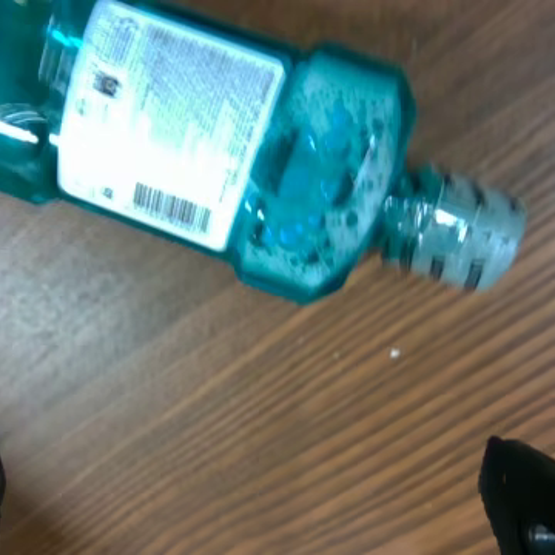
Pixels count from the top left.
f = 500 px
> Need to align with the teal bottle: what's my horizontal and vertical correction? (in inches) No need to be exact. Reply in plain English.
Needs 0 in left and 2 in up to point at the teal bottle.
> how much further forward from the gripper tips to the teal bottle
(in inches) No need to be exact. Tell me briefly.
3 in.
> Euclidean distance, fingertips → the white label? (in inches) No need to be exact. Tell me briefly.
The white label is 4 in away.
